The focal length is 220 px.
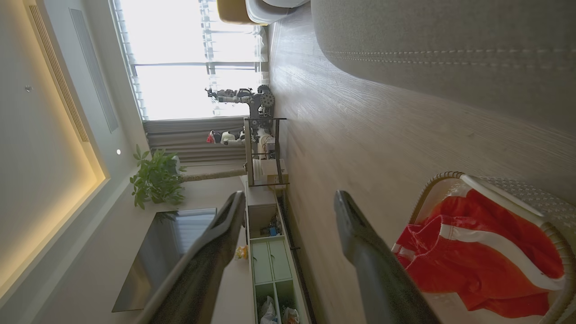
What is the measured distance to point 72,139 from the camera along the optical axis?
9.541 feet

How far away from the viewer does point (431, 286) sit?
422mm

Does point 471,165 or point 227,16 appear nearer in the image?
point 471,165

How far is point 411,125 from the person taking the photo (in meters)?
0.64

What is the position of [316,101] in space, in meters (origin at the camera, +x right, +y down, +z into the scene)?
(0.193, -0.394, 1.471)

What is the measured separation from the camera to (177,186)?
3.46 metres

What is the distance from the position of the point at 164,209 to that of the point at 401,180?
3375 mm

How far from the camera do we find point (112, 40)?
10.705 feet

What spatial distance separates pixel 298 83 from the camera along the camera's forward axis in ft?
6.13

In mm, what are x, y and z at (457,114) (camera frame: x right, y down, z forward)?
(381, -105, 494)

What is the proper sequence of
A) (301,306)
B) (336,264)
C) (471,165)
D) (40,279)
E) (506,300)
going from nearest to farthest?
(506,300), (471,165), (336,264), (301,306), (40,279)

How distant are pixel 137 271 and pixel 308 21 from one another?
2761 mm

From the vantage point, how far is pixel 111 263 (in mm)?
2488

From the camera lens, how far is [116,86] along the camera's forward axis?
353.4 centimetres

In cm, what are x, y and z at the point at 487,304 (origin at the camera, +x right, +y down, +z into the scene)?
(33.2, 23.7, 35.8)

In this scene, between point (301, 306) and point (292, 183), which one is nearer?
point (301, 306)

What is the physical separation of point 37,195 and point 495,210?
368.1 centimetres

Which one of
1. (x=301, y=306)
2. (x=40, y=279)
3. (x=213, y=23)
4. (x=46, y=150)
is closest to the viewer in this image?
(x=301, y=306)

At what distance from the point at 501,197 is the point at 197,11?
406.3 centimetres

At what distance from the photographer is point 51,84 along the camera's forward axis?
2.64m

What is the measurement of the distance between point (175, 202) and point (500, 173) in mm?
3483

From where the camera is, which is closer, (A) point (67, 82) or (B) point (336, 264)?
(B) point (336, 264)

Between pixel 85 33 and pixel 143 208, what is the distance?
261.5 centimetres
